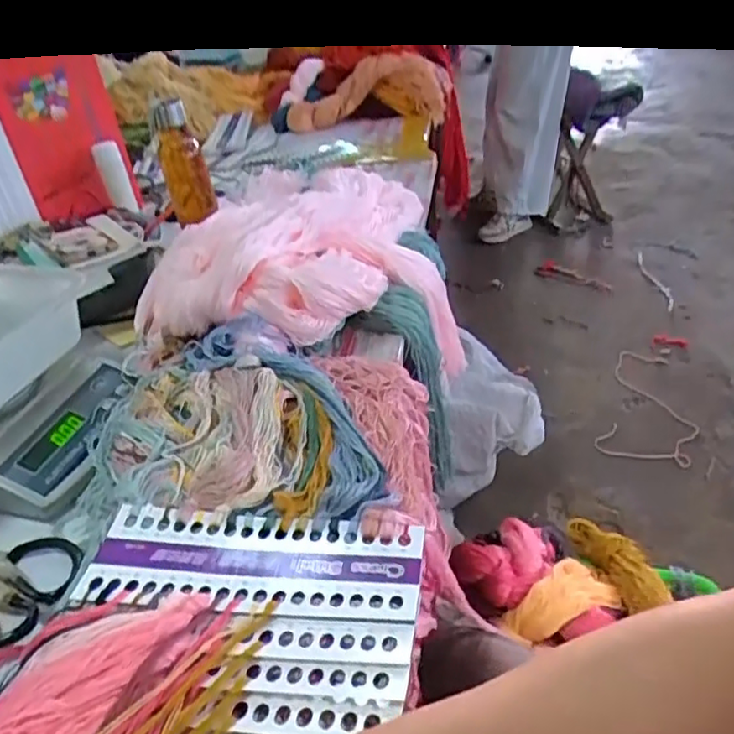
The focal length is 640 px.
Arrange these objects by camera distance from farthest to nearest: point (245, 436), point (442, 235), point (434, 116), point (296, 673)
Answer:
point (442, 235), point (434, 116), point (245, 436), point (296, 673)

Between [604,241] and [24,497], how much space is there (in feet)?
6.822

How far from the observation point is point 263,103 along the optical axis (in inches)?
58.88

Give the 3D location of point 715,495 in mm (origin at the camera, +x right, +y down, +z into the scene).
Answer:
(733, 269, 1330)

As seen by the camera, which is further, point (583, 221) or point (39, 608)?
point (583, 221)

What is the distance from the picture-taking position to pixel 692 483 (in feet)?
4.457

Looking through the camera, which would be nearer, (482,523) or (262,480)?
(262,480)

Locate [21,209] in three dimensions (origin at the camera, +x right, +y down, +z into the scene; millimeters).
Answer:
(-527, -241, 976)

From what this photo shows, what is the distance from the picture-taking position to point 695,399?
5.050ft

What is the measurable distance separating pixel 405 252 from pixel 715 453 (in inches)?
38.15

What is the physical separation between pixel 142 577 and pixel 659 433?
1.308 m

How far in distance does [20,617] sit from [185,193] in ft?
1.981

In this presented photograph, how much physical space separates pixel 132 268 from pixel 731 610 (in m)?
0.763

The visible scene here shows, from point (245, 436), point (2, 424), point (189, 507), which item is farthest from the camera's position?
point (2, 424)

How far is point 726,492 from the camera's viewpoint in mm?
1327

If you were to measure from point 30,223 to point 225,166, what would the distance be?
45.6 cm

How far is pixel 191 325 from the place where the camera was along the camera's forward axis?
0.706 meters

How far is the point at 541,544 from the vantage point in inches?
39.17

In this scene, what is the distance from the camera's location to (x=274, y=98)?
145.7 centimetres

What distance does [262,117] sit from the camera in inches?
58.85

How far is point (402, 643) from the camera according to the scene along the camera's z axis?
1.305ft

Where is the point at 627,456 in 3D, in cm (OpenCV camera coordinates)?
(59.0, 20.3, 143.4)

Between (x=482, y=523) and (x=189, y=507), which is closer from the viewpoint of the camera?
(x=189, y=507)
